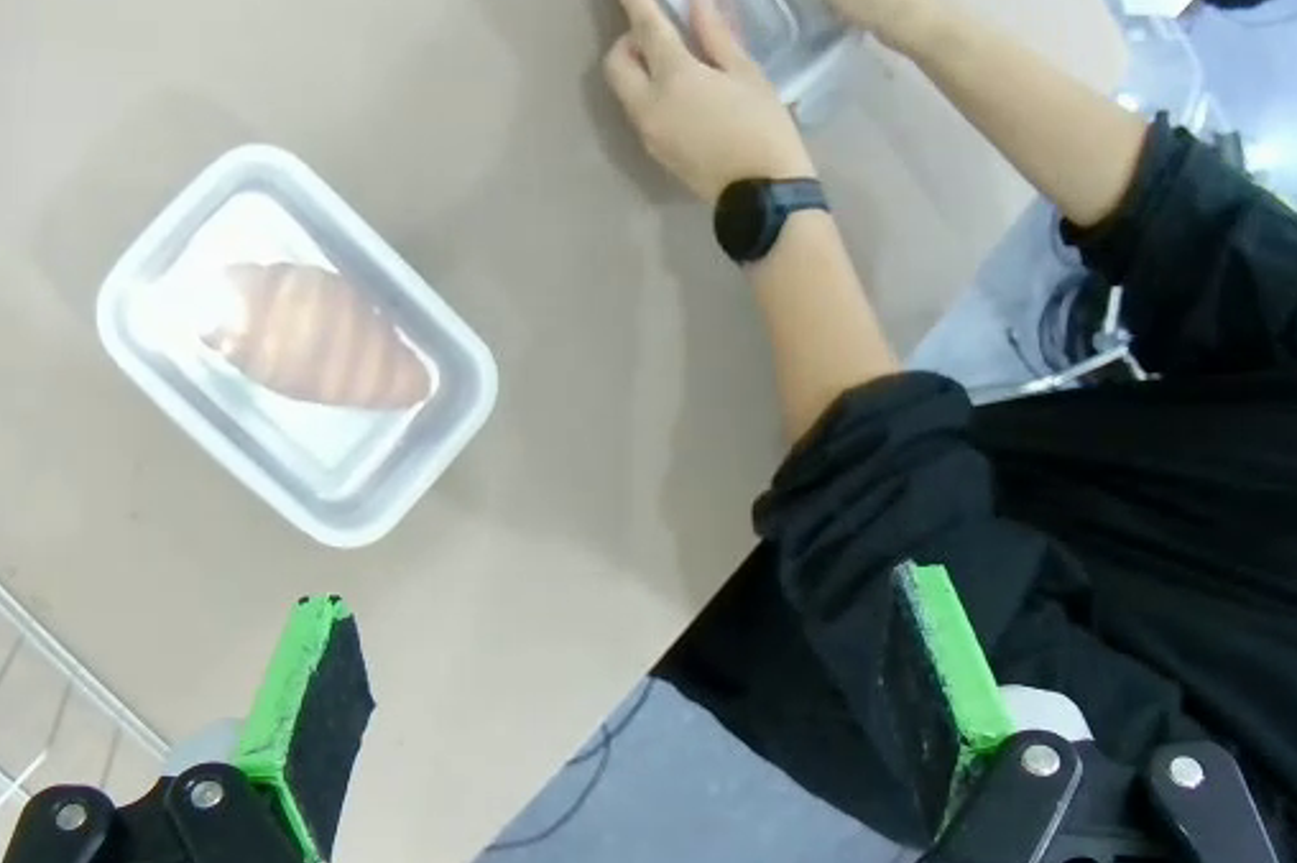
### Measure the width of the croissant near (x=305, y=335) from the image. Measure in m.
0.066

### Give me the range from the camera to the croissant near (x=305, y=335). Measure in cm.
45.1

